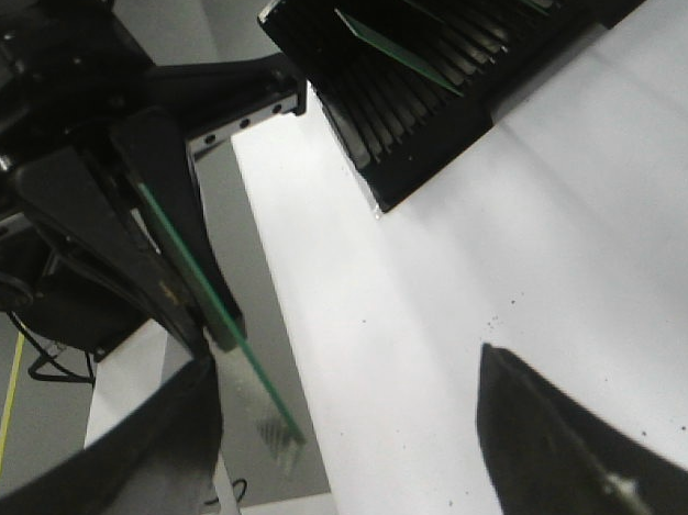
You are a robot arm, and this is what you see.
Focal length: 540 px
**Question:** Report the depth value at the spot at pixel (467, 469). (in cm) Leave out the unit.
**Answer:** 25.9

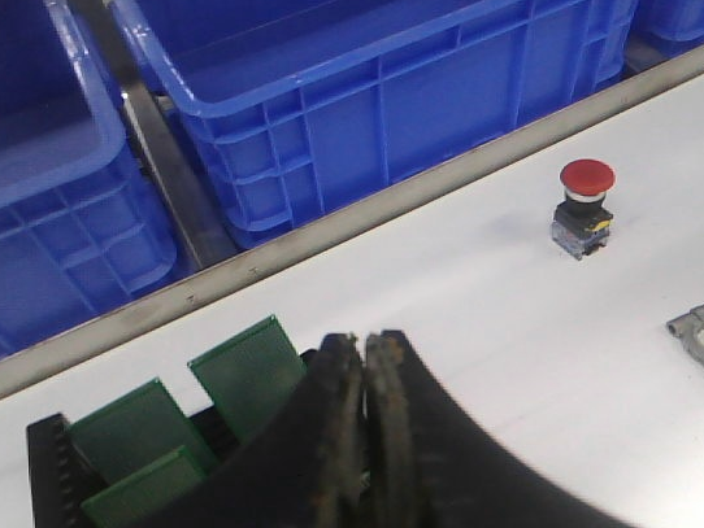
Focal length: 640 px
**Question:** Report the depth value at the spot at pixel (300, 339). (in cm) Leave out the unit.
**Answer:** 51.1

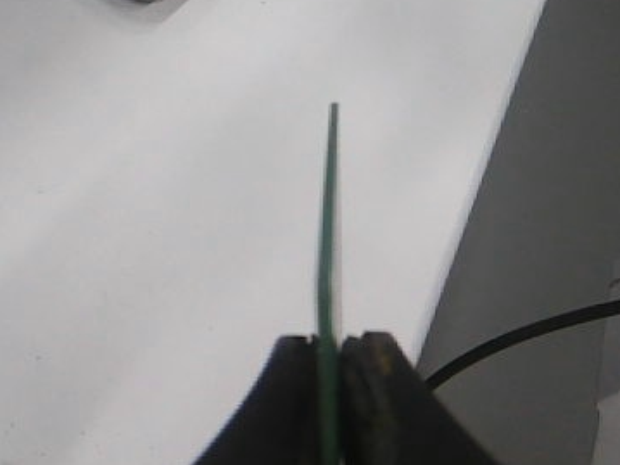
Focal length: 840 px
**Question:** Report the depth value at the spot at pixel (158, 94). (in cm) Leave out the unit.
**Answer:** 36.4

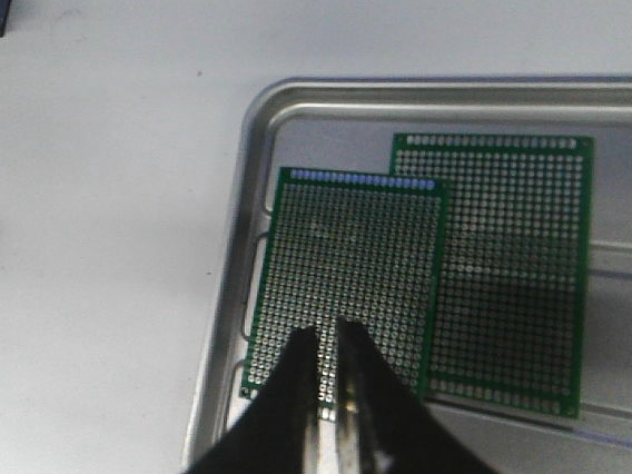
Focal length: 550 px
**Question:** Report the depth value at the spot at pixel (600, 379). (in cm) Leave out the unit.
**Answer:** 15.4

